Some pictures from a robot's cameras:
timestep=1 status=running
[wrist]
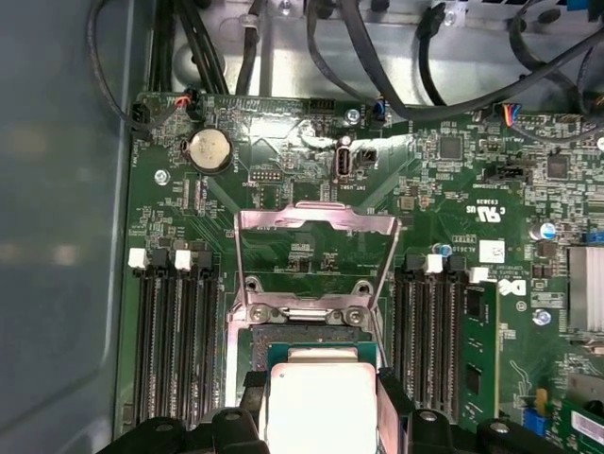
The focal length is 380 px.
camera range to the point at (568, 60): 0.18 metres
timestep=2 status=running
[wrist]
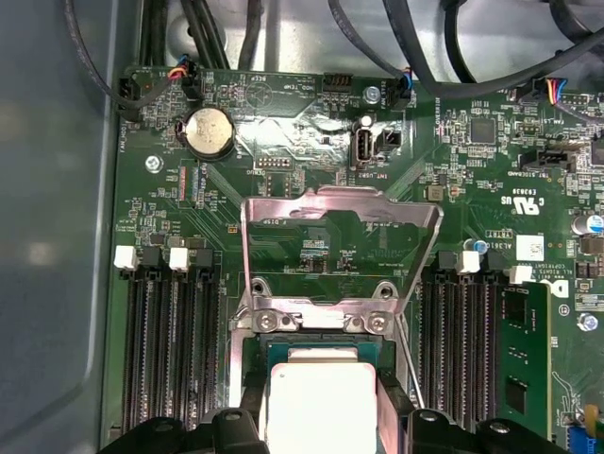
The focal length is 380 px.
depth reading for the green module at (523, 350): 0.14 metres
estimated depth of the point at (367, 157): 0.15 metres
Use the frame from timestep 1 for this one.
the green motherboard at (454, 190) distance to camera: 0.19 metres
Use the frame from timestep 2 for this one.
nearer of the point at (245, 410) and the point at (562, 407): The point at (245, 410)
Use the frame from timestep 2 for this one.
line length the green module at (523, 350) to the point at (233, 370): 0.12 metres
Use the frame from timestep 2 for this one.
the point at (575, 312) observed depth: 0.17 metres
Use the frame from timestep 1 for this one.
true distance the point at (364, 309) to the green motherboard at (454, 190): 0.08 metres
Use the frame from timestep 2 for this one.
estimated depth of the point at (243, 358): 0.16 metres
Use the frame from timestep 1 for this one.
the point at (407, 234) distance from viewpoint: 0.19 metres
